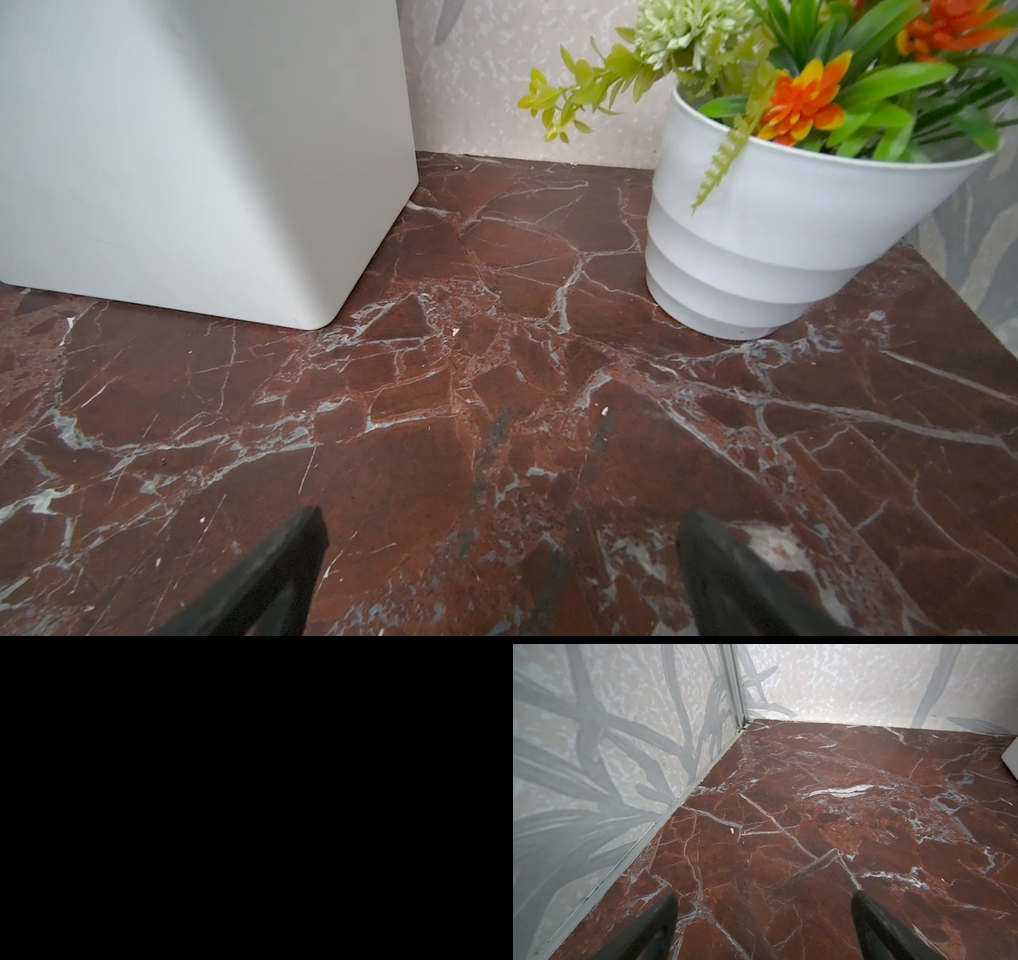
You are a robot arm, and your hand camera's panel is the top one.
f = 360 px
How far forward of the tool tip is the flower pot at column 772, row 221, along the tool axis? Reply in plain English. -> 9.4 cm in the pointing direction.
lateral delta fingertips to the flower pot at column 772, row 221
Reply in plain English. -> About 12.2 cm right, I think.
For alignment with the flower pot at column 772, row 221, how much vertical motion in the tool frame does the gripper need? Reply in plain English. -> Shift 5.4 cm up to line up.
